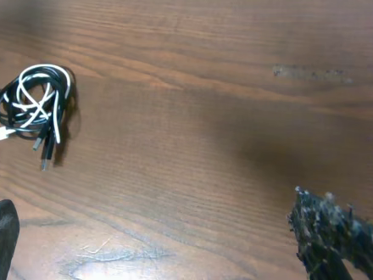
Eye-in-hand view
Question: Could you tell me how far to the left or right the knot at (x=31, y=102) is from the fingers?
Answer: Left by 6 inches.

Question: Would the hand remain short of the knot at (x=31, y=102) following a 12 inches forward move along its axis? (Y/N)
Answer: N.

